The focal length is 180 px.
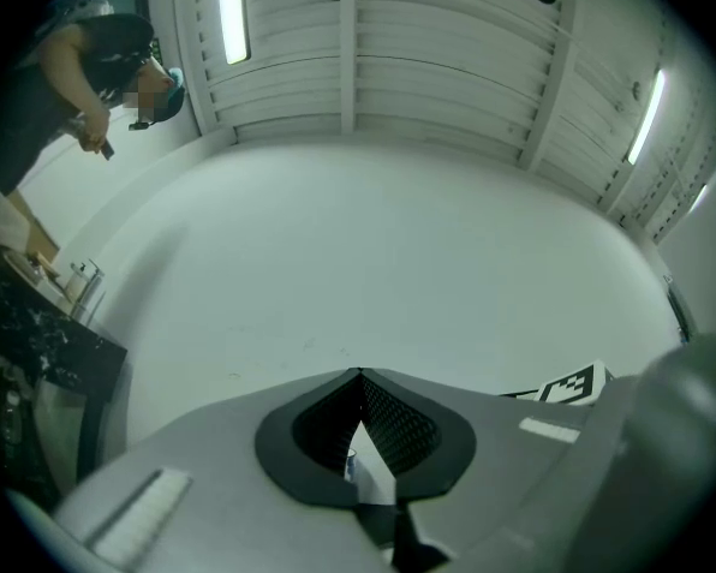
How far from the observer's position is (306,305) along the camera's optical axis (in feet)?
1.24

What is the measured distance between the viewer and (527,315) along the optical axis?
35.9 cm

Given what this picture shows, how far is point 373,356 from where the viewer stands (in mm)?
321

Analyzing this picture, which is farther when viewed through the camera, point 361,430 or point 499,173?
point 499,173

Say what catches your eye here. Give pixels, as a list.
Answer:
- bright strip light (231, 19)

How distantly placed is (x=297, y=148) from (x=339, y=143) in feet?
0.99

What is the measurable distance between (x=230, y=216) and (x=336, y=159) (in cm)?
66.1

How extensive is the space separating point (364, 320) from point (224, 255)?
0.44m

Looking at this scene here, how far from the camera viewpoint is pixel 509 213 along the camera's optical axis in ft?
2.11

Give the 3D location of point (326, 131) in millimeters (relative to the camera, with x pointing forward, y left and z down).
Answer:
(1320, 293, -1402)

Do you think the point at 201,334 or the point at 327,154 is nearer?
the point at 201,334

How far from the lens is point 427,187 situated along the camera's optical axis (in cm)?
70.8

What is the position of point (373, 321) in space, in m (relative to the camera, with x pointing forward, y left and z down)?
(0.360, -0.030, 0.070)

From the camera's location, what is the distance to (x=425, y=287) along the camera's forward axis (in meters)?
0.41

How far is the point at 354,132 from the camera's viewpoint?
134.5 centimetres

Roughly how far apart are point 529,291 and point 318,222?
0.66 metres

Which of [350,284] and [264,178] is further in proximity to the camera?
[264,178]

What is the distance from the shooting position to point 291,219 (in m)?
0.55
